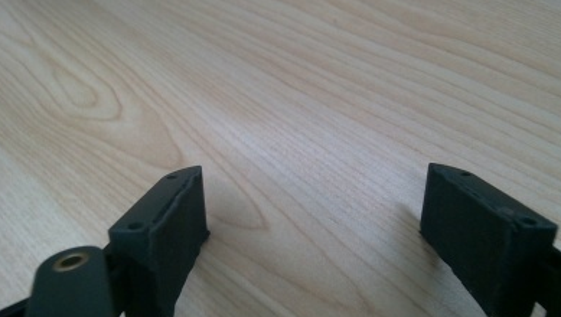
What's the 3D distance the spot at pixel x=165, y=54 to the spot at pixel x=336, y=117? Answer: The spot at pixel x=165, y=54 and the spot at pixel x=336, y=117 sit about 8.4 centimeters from each other.
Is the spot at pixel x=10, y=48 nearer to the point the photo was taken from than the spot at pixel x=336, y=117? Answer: No
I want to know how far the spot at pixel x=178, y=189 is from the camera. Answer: From where the picture was taken, the spot at pixel x=178, y=189 is about 7.6 centimeters away.
